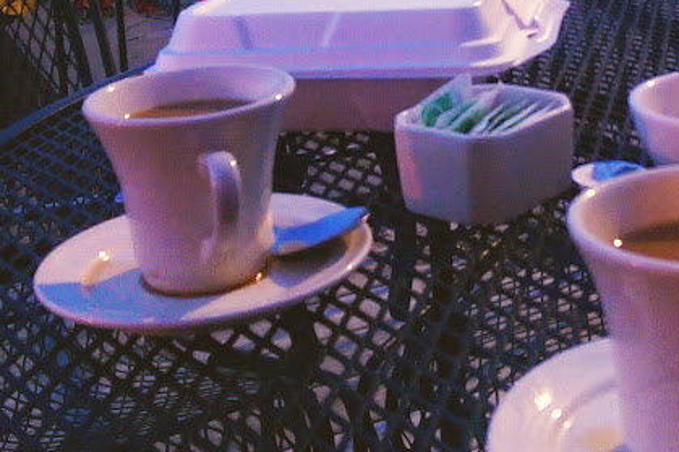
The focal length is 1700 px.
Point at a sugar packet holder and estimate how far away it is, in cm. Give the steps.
Position in the image: (485, 153)
Endpoints: (399, 169), (572, 135)
Size in the image = √((572 - 399)² + (169 - 135)²) = 176 px
Actual size ≈ 8.0 cm
Distance from the camera = focal length × actual size / size in the image = 1700 × 8.0 / 176 = 77.3 cm
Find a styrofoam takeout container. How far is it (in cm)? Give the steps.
Position in the image: (370, 29)
Endpoints: (162, 49), (564, 13)
Size in the image = √((564 - 162)² + (49 - 13)²) = 404 px
Actual size ≈ 22.5 cm
Distance from the camera = focal length × actual size / size in the image = 1700 × 22.5 / 404 = 94.7 cm
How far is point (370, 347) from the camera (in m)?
0.67
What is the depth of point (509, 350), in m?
0.65
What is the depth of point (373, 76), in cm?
91.4
